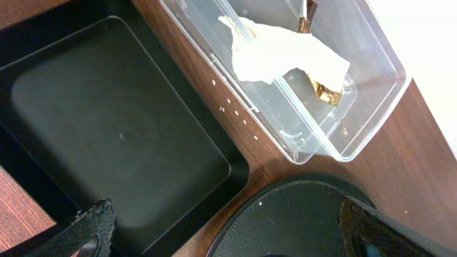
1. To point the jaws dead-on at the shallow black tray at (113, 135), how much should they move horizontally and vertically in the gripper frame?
left by 13.6 cm and down by 5.4 cm
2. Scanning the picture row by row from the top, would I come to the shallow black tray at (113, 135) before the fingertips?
yes
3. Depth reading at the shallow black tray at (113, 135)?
27.1 cm
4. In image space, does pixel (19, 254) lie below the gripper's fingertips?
yes
